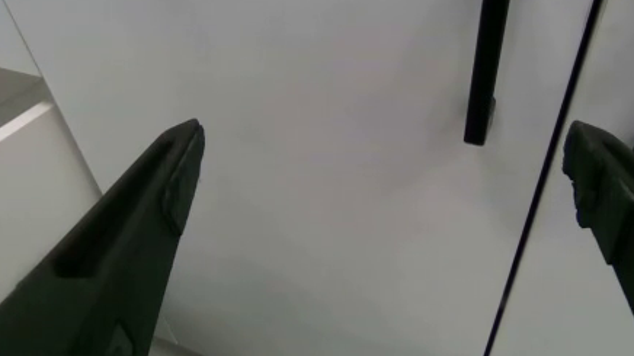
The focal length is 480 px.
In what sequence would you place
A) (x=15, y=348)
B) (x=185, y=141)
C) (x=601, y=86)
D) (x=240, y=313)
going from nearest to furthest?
(x=15, y=348)
(x=185, y=141)
(x=601, y=86)
(x=240, y=313)

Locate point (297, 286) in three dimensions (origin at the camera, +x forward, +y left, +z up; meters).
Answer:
(0.452, 0.018, -0.101)

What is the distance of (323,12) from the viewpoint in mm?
248

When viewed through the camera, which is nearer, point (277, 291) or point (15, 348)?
point (15, 348)

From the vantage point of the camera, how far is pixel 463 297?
1.171ft

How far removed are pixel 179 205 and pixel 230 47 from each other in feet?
0.672

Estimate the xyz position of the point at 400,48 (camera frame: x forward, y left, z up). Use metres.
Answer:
(0.242, -0.043, 0.067)

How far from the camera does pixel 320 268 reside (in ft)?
1.358

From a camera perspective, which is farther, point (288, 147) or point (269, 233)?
point (269, 233)

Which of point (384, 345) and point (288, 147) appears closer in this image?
point (288, 147)

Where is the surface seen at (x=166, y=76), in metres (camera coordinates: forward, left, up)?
(0.337, 0.105, 0.071)

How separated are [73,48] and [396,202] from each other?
0.265 m

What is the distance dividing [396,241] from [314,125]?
10.8 centimetres

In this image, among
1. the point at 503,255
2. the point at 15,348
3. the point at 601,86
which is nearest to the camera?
the point at 15,348

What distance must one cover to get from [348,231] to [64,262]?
0.289 m

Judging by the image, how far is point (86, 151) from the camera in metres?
0.457

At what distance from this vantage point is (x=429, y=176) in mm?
292

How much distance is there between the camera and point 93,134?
0.433 m

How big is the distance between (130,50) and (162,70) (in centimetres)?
2.6

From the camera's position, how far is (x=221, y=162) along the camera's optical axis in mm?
375

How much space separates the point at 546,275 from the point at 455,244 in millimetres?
61

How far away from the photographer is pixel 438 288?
1.191ft

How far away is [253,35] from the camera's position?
27.9 cm
